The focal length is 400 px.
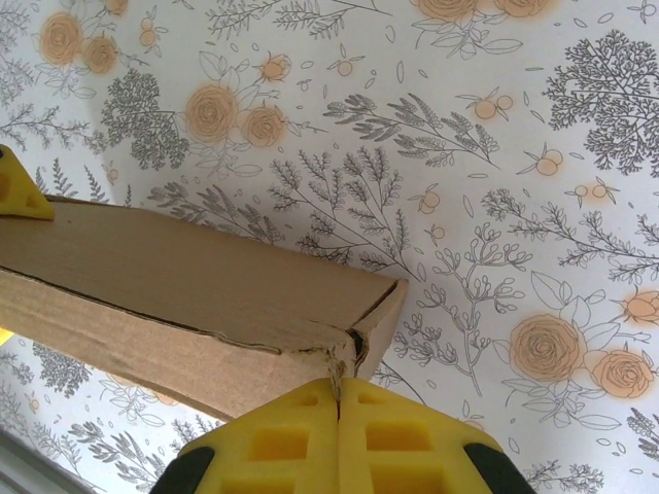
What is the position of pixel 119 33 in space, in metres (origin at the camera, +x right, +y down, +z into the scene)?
(-0.158, -0.158, 0.295)

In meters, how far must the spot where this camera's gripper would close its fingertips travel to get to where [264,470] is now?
0.037

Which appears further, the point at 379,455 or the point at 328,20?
the point at 328,20

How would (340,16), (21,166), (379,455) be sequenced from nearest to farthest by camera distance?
(379,455) < (21,166) < (340,16)

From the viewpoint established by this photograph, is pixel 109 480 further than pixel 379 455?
Yes

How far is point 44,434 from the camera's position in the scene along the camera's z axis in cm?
32.7

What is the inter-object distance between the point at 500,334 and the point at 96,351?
208 mm

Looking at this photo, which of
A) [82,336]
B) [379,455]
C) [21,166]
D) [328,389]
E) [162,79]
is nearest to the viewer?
[379,455]

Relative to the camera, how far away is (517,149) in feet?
0.754

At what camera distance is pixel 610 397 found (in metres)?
0.222

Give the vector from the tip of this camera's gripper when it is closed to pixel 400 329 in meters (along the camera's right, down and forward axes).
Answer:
(0.041, 0.016, 0.157)

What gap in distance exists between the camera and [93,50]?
0.990ft

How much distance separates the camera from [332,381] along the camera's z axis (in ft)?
0.283

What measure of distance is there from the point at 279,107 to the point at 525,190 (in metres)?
0.162

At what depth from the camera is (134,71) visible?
293 millimetres

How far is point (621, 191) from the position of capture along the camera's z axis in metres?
0.217

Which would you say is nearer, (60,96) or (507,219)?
(507,219)

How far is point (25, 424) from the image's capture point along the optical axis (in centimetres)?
33.2

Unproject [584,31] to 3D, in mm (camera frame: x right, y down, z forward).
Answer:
(139, -119, 219)

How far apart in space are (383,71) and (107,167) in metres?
0.215

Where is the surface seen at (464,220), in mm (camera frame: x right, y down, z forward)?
(79, -15, 238)

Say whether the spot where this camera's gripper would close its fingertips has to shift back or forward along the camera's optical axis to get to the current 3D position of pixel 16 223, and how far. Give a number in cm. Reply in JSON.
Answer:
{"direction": "forward", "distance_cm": 7.0}

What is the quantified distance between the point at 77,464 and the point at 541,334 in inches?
14.15

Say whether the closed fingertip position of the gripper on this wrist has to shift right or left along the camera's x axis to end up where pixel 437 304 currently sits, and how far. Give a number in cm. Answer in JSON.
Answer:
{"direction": "right", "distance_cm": 6.2}

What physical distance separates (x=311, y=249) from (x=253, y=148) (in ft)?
0.259

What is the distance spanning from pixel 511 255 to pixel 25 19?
404 mm

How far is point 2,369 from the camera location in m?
0.336
